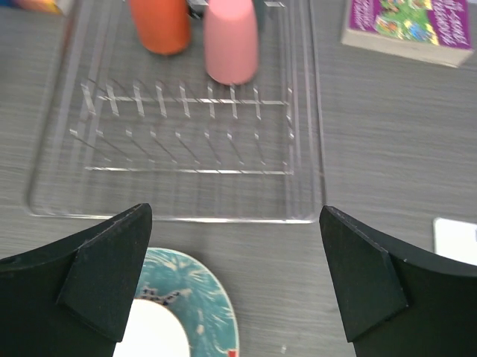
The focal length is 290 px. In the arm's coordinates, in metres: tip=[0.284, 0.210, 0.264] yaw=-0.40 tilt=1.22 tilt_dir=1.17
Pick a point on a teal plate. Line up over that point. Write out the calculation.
Teal plate: at (174, 280)
Going straight down, the gripper lands at: (238, 255)
Gap right in the picture ≈ -0.078 m
Gap up in the picture ≈ -0.032 m
Picture right, in the arm's axes = (cos(yaw), sin(yaw)) = (cos(-0.40), sin(-0.40)) = (0.921, -0.389)
Picture up, in the arm's axes = (-sin(yaw), cos(yaw)) = (0.389, 0.921)
Move = gap right * picture right + gap up * picture up = -0.078 * (0.921, -0.389) + (-0.032) * (0.389, 0.921) = (-0.084, 0.001) m
New position = tip + move = (0.284, 0.210) + (-0.084, 0.001) = (0.200, 0.211) m
Length of the move = sqrt((-0.084)^2 + 0.001^2) = 0.084 m
Lined up before the move (within 0.02 m)? 0.084 >= 0.02, so no
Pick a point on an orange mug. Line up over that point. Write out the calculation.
Orange mug: at (161, 20)
Going straight down, the gripper lands at: (238, 255)
Gap right in the picture ≈ -0.105 m
Gap up in the picture ≈ 0.300 m
Picture right, in the arm's axes = (cos(yaw), sin(yaw)) = (cos(-0.40), sin(-0.40)) = (0.921, -0.389)
Picture up, in the arm's axes = (-sin(yaw), cos(yaw)) = (0.389, 0.921)
Move = gap right * picture right + gap up * picture up = -0.105 * (0.921, -0.389) + 0.300 * (0.389, 0.921) = (0.020, 0.317) m
New position = tip + move = (0.284, 0.210) + (0.020, 0.317) = (0.304, 0.527) m
Length of the move = sqrt(0.020^2 + 0.317^2) = 0.318 m
Lined up before the move (within 0.02 m)? 0.318 >= 0.02, so no
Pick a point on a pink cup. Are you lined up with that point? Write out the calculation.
Pink cup: at (231, 30)
Going straight down, the gripper lands at: (238, 255)
Gap right in the picture ≈ -0.008 m
Gap up in the picture ≈ 0.251 m
Picture right, in the arm's axes = (cos(yaw), sin(yaw)) = (cos(-0.40), sin(-0.40)) = (0.921, -0.389)
Picture up, in the arm's axes = (-sin(yaw), cos(yaw)) = (0.389, 0.921)
Move = gap right * picture right + gap up * picture up = -0.008 * (0.921, -0.389) + 0.251 * (0.389, 0.921) = (0.090, 0.234) m
New position = tip + move = (0.284, 0.210) + (0.090, 0.234) = (0.374, 0.444) m
Length of the move = sqrt(0.090^2 + 0.234^2) = 0.251 m
Lined up (within 0.02 m)? 0.251 >= 0.02, so no
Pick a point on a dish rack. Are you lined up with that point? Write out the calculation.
Dish rack: at (139, 128)
Going straight down, the gripper lands at: (238, 255)
Gap right in the picture ≈ -0.148 m
Gap up in the picture ≈ 0.183 m
Picture right, in the arm's axes = (cos(yaw), sin(yaw)) = (cos(-0.40), sin(-0.40)) = (0.921, -0.389)
Picture up, in the arm's axes = (-sin(yaw), cos(yaw)) = (0.389, 0.921)
Move = gap right * picture right + gap up * picture up = -0.148 * (0.921, -0.389) + 0.183 * (0.389, 0.921) = (-0.065, 0.226) m
New position = tip + move = (0.284, 0.210) + (-0.065, 0.226) = (0.219, 0.436) m
Length of the move = sqrt((-0.065)^2 + 0.226^2) = 0.235 m
Lined up (within 0.02 m)? 0.235 >= 0.02, so no
